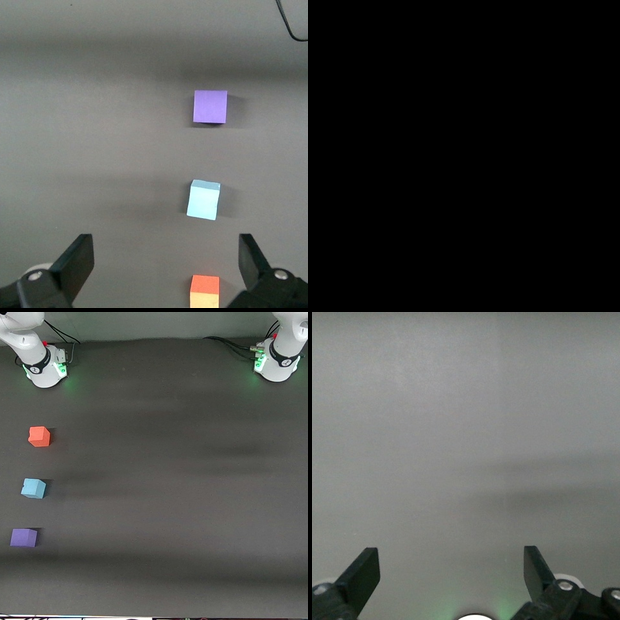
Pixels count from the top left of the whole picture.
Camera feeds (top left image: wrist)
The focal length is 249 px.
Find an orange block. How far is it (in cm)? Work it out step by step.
Location: (204, 291)
Edge pixels: (190, 291), (219, 291)
Apparent size = 219 - 190 = 29 px
True size ≈ 6.1 cm
Depth = focal length · true size / apparent size = 249 · 6.1 / 29 = 52.4 cm
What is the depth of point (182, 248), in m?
0.58
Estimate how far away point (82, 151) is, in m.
0.59
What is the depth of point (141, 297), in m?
0.61
